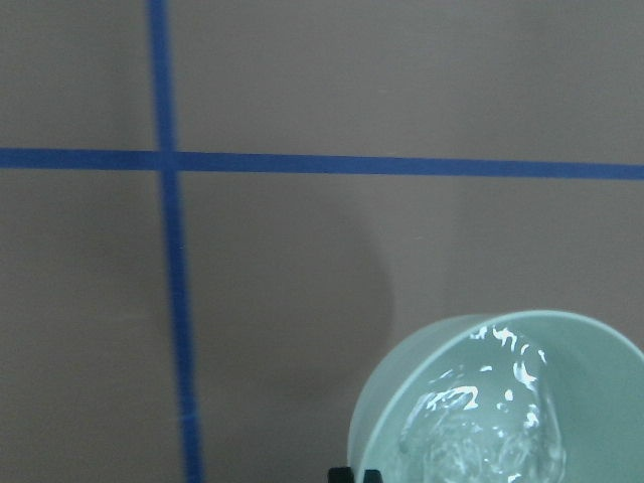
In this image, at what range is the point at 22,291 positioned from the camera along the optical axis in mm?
230

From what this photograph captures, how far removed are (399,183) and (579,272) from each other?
13.2 centimetres

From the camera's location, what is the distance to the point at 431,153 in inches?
10.68

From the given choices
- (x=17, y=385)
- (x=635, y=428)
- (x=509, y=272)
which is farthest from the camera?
(x=509, y=272)

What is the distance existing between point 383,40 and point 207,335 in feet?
0.623

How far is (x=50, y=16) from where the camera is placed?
8.97 inches

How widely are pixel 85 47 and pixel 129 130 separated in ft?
0.147

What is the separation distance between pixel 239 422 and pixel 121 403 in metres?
0.062

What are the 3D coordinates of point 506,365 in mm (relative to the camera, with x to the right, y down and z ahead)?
(87, 58, 221)

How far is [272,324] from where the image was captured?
0.256m

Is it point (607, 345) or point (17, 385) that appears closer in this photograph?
point (607, 345)

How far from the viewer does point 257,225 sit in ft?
0.827

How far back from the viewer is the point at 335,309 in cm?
26.3

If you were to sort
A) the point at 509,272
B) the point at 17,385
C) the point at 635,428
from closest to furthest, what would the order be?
the point at 635,428 → the point at 17,385 → the point at 509,272

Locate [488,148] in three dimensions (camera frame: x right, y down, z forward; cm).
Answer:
(9.9, -5.7, 27.9)

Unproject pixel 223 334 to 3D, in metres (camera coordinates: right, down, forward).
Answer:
(-0.053, 0.049, 0.251)

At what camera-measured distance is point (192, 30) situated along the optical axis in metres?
0.242

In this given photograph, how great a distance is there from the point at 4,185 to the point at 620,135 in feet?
1.165

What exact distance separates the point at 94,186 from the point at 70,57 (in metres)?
0.064

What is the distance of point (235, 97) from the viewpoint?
248mm

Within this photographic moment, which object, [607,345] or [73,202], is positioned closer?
[607,345]

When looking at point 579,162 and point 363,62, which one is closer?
point 363,62

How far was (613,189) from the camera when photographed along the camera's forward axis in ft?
0.977
